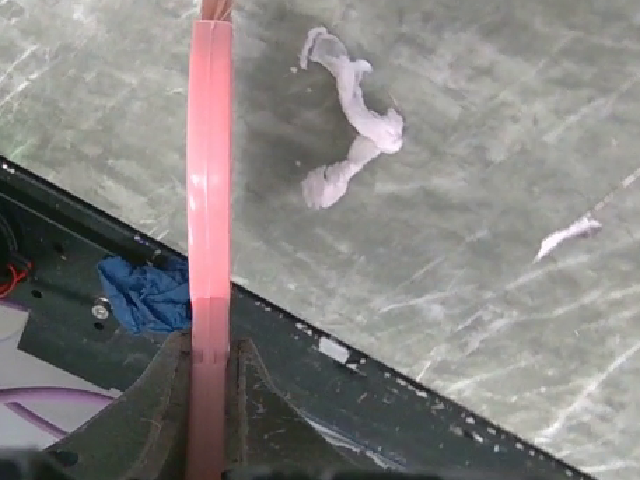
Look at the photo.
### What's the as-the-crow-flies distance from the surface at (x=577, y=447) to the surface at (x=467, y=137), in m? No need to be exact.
Close to 0.23 m.

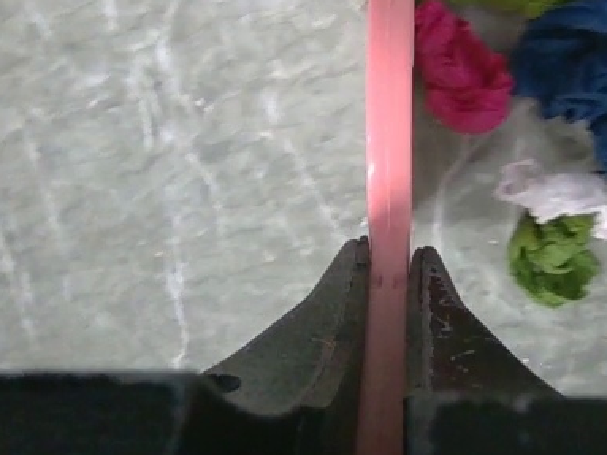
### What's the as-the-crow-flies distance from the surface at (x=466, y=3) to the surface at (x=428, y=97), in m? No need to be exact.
Close to 0.03 m.

